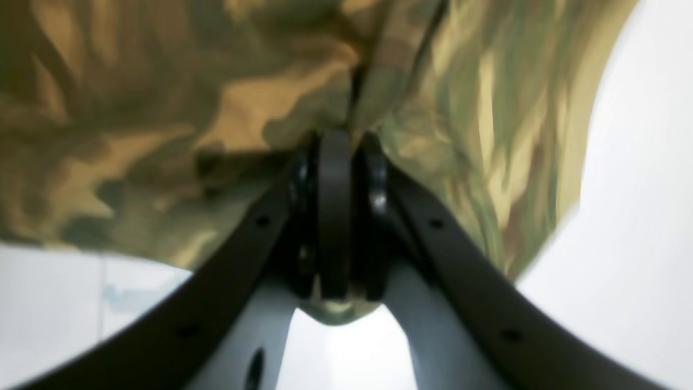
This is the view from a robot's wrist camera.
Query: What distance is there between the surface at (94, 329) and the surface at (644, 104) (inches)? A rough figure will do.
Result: Somewhere around 14 in.
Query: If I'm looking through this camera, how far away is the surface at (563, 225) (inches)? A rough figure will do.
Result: 10 in from the camera.
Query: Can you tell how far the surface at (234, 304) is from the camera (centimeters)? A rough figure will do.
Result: Roughly 6 cm from the viewpoint.
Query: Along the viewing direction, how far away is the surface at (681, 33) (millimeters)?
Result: 232 mm from the camera.
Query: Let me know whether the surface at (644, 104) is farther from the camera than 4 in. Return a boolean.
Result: true
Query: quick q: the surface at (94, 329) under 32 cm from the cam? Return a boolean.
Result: true
